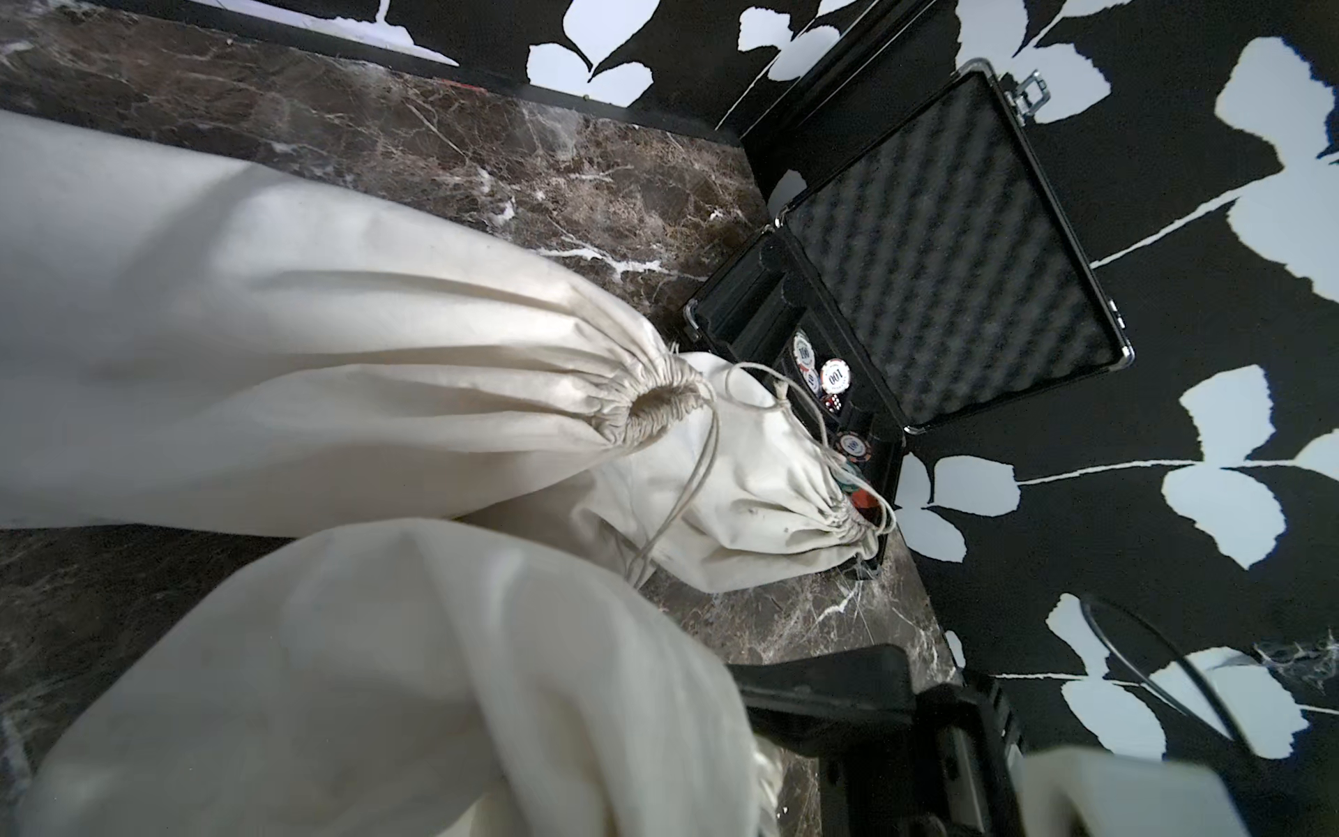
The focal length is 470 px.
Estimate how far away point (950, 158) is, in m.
0.431
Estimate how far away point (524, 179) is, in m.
0.368
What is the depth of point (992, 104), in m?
0.399
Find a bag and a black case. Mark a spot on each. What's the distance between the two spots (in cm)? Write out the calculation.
Bag: at (290, 358), depth ≈ 14.7 cm
Black case: at (923, 263), depth ≈ 48.6 cm
Offset in the image plane ≈ 41.0 cm
Depth offset = 48.6 - 14.7 = 33.9 cm
Straight-line distance = √(offset in the image plane² + depth offset²) = √(41.0² + 33.9²) = 53.2 cm
